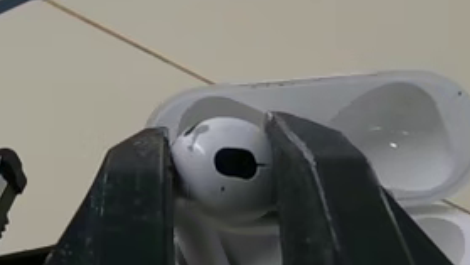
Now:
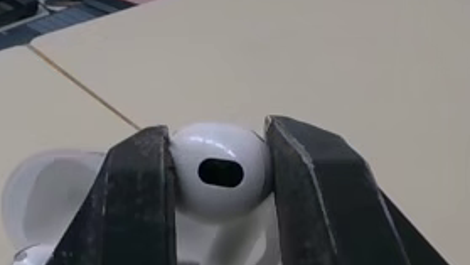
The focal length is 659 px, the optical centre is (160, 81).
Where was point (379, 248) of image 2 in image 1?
on the gripper
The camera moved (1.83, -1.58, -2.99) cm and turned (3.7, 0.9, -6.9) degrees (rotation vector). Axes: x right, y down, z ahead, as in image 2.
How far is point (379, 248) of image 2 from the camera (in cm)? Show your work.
In image 1: it moves with the camera, so can't triangulate
Estimated depth ≈ 6.7 cm
